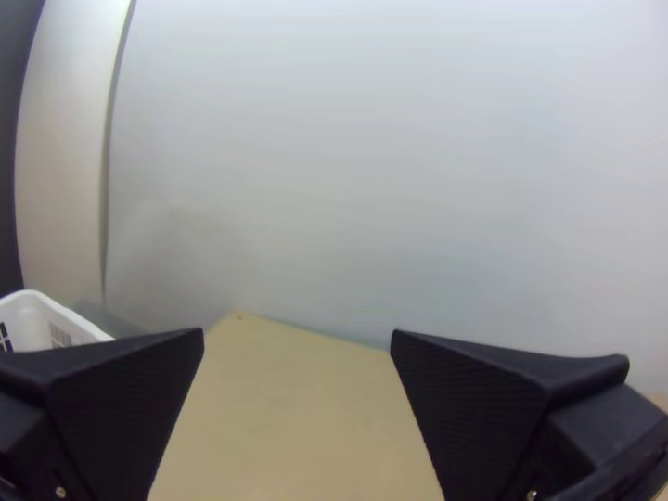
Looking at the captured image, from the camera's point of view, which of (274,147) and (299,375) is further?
(274,147)

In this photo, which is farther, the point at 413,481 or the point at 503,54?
the point at 503,54

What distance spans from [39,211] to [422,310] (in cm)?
108.0

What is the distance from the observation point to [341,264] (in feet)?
1.844

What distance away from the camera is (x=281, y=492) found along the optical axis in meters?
0.261

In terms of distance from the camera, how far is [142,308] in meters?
0.655

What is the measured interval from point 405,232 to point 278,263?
0.233m

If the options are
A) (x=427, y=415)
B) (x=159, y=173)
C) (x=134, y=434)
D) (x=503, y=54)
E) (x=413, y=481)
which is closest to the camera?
(x=134, y=434)

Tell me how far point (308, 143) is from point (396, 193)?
0.170 meters

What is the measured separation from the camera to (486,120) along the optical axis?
1.540 feet

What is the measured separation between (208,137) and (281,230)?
0.740ft

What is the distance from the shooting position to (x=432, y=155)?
1.636 feet

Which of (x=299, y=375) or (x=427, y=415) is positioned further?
(x=299, y=375)

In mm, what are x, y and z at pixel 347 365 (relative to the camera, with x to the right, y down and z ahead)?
(26, 192, 514)

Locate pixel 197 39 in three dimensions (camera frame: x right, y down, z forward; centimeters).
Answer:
(-25.7, -42.4, 49.2)

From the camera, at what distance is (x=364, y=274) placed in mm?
561

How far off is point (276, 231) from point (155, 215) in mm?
273

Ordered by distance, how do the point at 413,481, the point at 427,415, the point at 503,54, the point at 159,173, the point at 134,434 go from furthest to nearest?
the point at 159,173
the point at 503,54
the point at 413,481
the point at 427,415
the point at 134,434

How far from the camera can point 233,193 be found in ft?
1.830

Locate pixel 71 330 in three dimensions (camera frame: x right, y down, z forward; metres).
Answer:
(-0.463, 0.144, 0.417)

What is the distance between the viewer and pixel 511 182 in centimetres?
48.9

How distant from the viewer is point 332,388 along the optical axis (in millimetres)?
451

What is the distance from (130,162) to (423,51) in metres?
0.626
